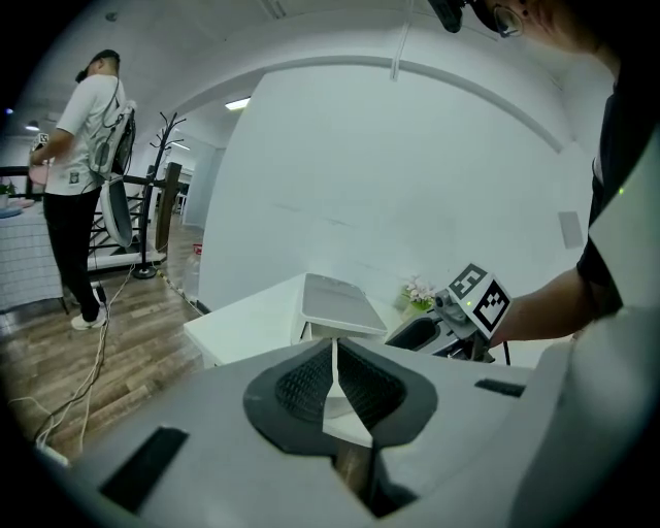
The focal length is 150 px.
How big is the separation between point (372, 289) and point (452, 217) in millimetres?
514

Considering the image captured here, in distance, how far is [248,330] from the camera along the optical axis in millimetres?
302

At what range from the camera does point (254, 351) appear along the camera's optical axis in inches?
10.09

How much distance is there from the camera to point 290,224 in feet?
2.684

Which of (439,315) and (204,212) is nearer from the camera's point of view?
(439,315)

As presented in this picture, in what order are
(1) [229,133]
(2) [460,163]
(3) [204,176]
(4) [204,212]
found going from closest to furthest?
(2) [460,163]
(1) [229,133]
(3) [204,176]
(4) [204,212]

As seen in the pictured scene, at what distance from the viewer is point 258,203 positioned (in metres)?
0.863

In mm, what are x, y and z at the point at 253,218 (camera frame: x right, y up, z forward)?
(-481, 275, 883)

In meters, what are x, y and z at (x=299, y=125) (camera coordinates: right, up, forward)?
(-0.187, 0.815, 0.737)

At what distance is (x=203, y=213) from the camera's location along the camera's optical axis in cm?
374.5

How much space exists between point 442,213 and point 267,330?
81.4 centimetres

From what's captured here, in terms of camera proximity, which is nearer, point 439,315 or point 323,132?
point 439,315

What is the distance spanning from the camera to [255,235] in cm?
89.1

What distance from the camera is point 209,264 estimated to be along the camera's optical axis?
105.0cm

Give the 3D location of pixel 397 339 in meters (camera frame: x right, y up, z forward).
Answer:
(0.115, -0.134, 0.243)

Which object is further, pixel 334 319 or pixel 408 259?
pixel 408 259

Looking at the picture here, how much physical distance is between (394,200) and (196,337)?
82.6 centimetres

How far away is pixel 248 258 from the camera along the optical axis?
3.033 ft

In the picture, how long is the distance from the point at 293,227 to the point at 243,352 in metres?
0.675

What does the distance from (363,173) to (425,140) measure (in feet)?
1.206

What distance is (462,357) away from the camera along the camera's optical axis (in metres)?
0.161

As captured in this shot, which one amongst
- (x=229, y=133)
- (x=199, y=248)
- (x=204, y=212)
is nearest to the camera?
(x=199, y=248)

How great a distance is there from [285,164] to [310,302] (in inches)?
32.27
